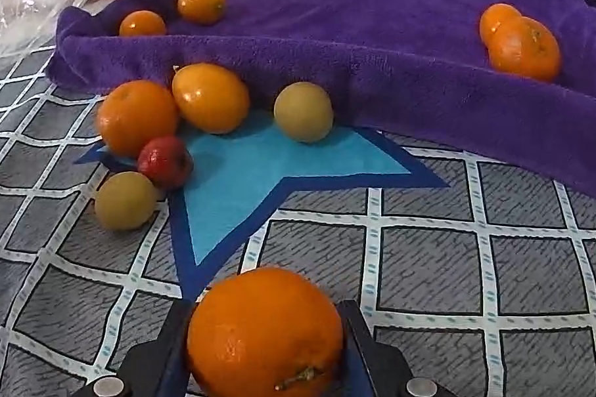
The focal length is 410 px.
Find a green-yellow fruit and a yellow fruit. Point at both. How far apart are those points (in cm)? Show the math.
Green-yellow fruit: at (302, 111), depth ≈ 16.7 cm
Yellow fruit: at (125, 199), depth ≈ 15.0 cm
Gap in the image plane ≈ 7.9 cm
Depth gap = 16.7 − 15.0 = 1.7 cm
Straight-line distance = √(gap in the image plane² + depth gap²) = √(7.9² + 1.7²) = 8.1 cm
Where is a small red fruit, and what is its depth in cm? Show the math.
Location: (163, 163)
Edges: (146, 144), (186, 178)
Size in pixels = √((186 − 146)² + (178 − 144)²) = 52 px
Actual size ≈ 2.2 cm
Depth = focal length × actual size ÷ size in pixels = 410 × 2.2 ÷ 52 = 17.3 cm
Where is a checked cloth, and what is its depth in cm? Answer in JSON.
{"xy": [520, 286], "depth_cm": 11.8}
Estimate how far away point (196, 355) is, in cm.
9.3
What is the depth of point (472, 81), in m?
0.143
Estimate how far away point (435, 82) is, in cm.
15.1
